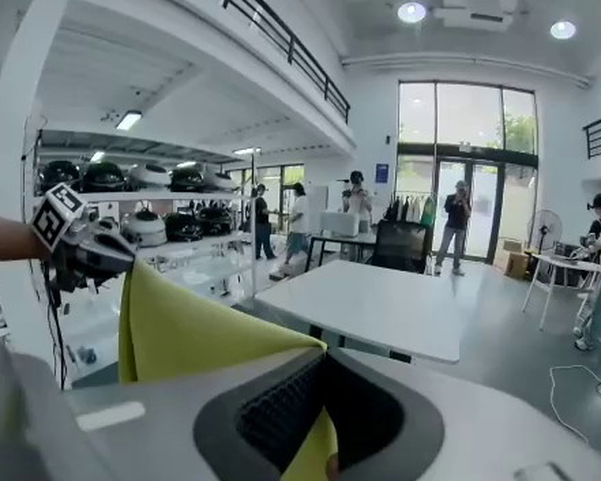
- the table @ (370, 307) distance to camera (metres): 0.7
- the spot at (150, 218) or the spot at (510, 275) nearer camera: spot at (150, 218)
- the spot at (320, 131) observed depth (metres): 3.2
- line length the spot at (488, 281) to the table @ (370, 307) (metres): 3.5
